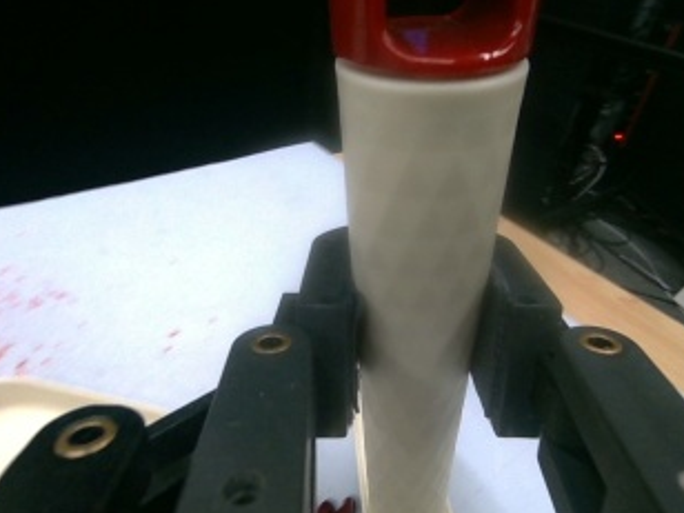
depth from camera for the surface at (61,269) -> About 33.2 cm
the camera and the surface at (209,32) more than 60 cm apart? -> Yep
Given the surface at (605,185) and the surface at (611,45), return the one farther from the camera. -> The surface at (605,185)
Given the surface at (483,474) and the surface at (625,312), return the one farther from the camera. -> The surface at (625,312)
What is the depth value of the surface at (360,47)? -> About 6.1 cm
